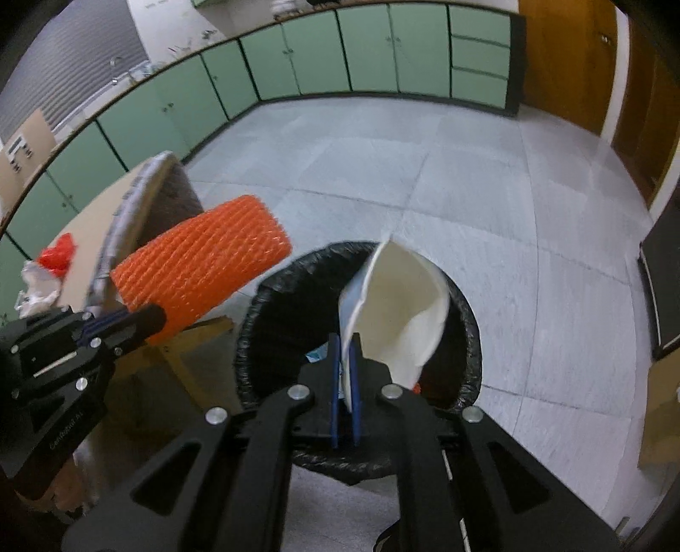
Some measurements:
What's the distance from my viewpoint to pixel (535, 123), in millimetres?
The depth is 1154 millimetres.

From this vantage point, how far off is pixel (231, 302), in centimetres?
I'd say 76.9 centimetres.

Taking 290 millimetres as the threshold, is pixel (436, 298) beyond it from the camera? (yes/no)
No.

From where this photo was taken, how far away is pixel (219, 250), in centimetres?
It's about 15.3 centimetres away.

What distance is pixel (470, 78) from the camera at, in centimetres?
The depth is 111.8 centimetres.

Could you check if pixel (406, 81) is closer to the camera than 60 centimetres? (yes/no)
No.

